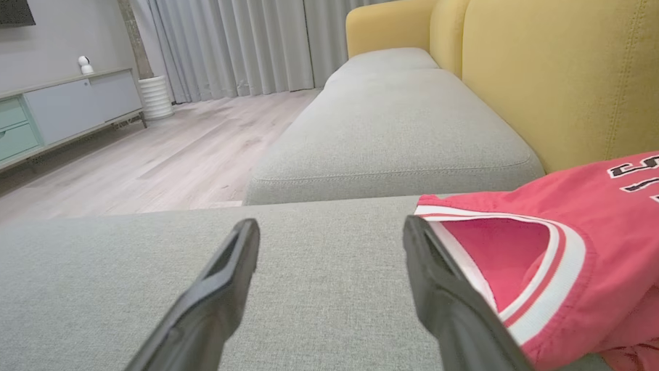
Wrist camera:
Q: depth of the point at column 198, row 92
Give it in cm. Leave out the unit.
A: 409.0
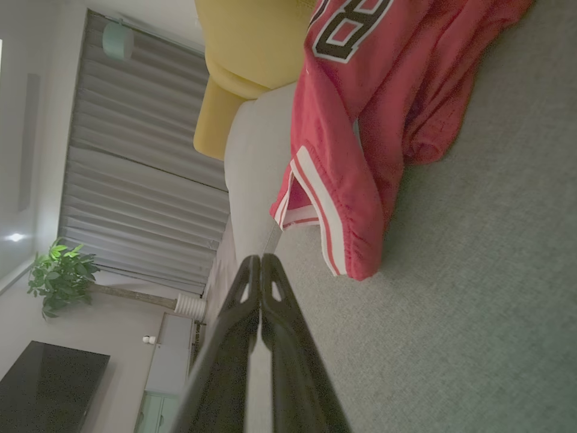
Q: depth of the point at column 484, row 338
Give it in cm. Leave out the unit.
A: 14.1
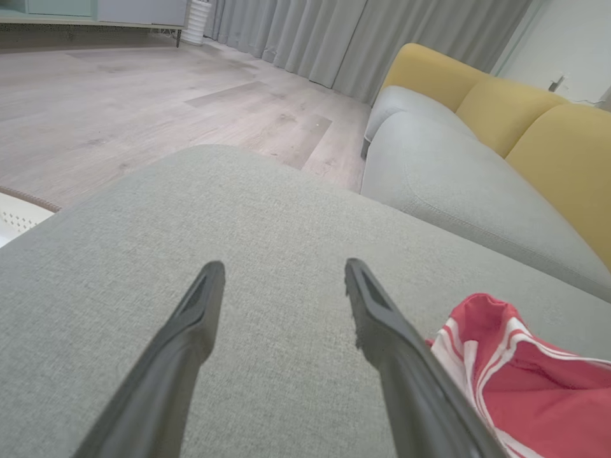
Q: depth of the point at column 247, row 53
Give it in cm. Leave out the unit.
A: 365.9
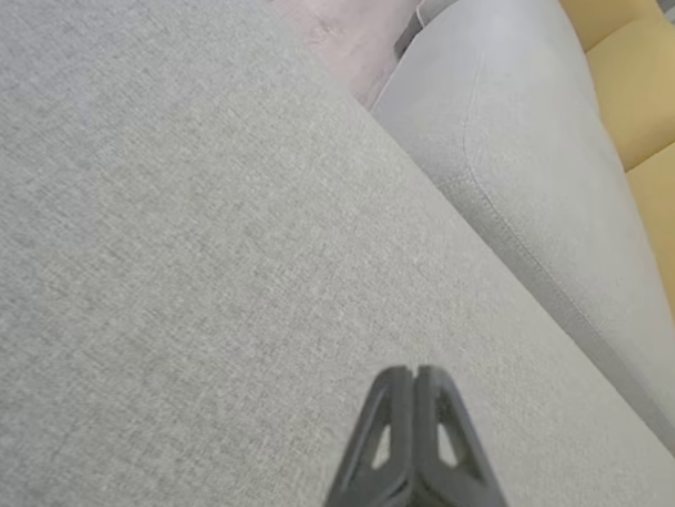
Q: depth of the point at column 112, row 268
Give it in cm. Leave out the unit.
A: 19.2
